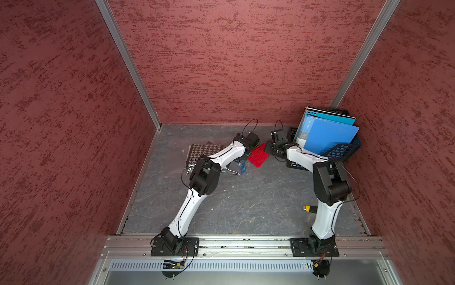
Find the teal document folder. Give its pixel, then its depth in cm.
(310, 112), 87.6 cm
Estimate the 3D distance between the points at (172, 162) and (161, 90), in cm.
44.3
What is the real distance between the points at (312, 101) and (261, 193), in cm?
67.4
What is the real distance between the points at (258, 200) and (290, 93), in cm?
65.8
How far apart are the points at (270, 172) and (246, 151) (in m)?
0.304
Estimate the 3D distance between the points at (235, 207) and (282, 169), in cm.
35.9
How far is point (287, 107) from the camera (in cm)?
113.6
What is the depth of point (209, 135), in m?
1.170
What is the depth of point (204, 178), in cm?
62.7
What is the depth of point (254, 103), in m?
1.112
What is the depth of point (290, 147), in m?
0.715
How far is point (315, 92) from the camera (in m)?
1.053
